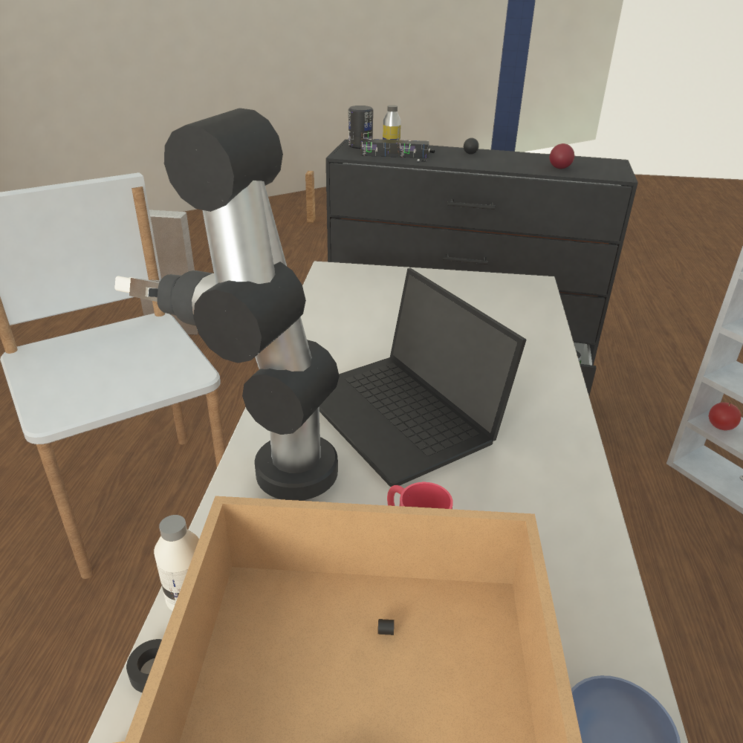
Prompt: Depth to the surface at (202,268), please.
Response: 3.18 metres

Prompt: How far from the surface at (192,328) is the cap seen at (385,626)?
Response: 2.04 metres

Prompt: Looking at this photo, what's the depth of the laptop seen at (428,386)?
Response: 1.22 metres

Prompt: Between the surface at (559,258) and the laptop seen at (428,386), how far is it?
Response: 0.84 metres

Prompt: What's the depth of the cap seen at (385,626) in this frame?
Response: 0.78 metres

